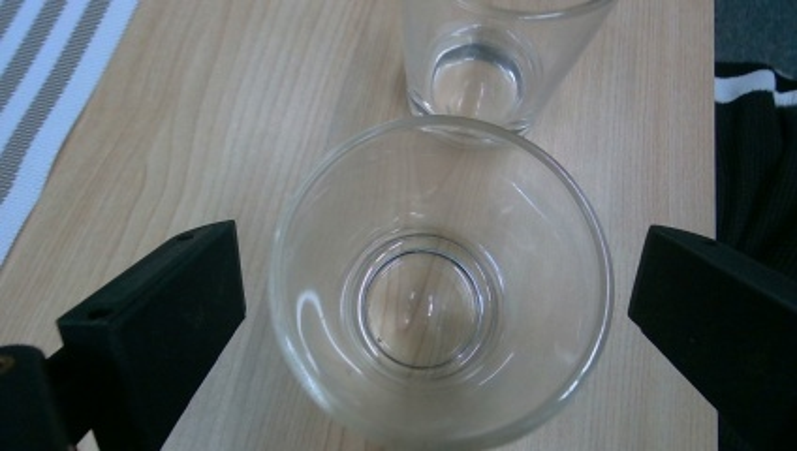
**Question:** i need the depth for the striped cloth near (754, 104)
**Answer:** 23.5 cm

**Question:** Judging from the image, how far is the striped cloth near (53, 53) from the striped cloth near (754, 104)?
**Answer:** 38.2 cm

